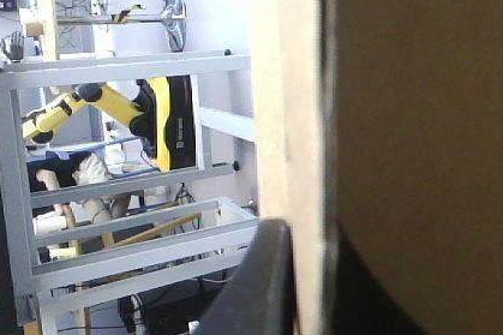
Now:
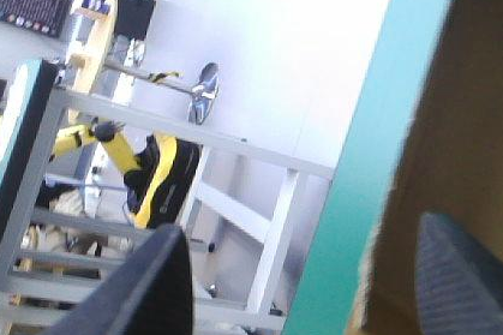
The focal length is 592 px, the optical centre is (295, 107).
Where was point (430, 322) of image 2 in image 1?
on the gripper
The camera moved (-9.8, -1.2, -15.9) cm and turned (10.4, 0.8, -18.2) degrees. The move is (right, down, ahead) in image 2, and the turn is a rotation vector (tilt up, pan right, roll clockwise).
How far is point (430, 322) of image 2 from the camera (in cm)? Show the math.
Same point in image 1: it moves with the camera, so can't triangulate
Depth by eye ≈ 10.9 cm
